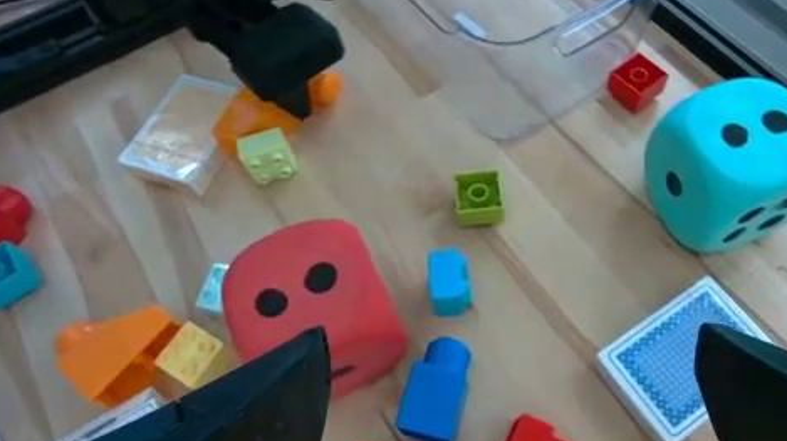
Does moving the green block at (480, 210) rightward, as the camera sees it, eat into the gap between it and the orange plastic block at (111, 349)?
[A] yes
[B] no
B
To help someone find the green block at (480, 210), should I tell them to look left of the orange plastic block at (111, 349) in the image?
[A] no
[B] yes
A
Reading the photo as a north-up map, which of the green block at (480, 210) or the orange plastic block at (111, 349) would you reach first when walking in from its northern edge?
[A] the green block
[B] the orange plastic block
A
